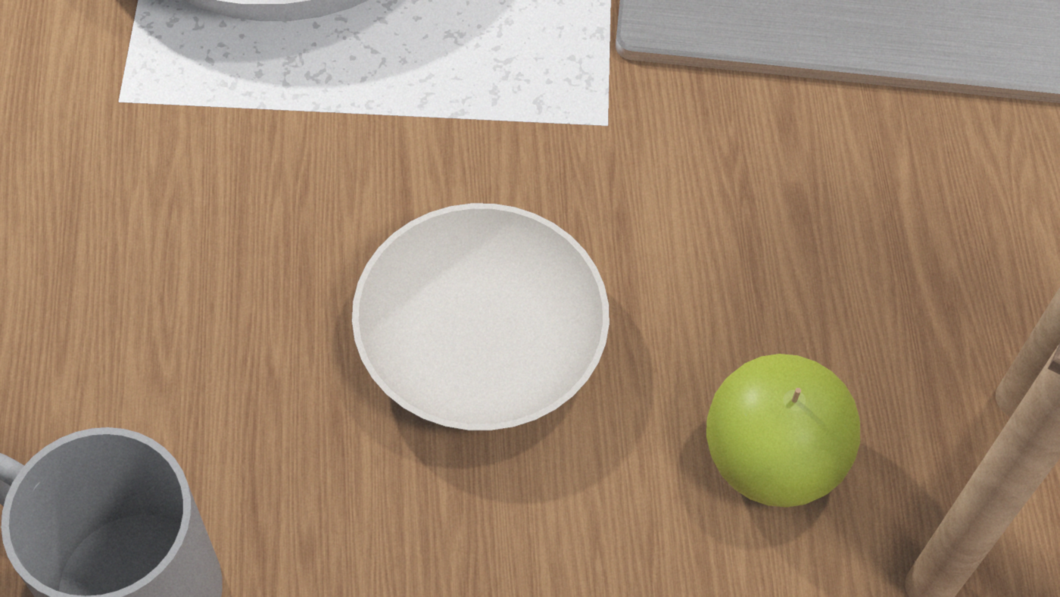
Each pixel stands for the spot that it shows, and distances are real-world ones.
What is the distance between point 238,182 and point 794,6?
12.37 inches

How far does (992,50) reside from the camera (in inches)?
35.76

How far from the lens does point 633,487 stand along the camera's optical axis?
79.5 centimetres

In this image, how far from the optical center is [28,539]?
70.9 cm

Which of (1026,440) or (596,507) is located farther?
(596,507)

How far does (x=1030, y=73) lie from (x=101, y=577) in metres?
0.541

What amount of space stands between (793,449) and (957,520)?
3.21 inches

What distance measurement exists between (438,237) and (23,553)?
25.4 cm

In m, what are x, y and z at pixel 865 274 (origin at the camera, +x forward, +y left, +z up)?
(0.854, -0.169, 0.012)

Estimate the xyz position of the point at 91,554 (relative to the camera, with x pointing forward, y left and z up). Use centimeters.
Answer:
(76.8, 19.9, -11.6)

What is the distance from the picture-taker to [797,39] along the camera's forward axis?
909mm

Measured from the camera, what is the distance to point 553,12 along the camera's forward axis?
3.044 feet

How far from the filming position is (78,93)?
0.894 meters

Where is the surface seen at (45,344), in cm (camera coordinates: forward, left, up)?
(82.3, 23.6, -2.2)

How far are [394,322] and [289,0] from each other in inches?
7.13

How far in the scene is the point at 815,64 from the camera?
0.901 m

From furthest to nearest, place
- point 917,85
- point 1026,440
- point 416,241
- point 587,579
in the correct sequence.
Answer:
point 917,85 → point 416,241 → point 587,579 → point 1026,440

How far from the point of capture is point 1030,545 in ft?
2.580

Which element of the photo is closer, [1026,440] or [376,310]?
[1026,440]

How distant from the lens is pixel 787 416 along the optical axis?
74.4 centimetres

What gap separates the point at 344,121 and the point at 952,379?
33.8cm

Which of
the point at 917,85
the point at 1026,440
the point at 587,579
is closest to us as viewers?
the point at 1026,440

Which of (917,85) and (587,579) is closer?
(587,579)
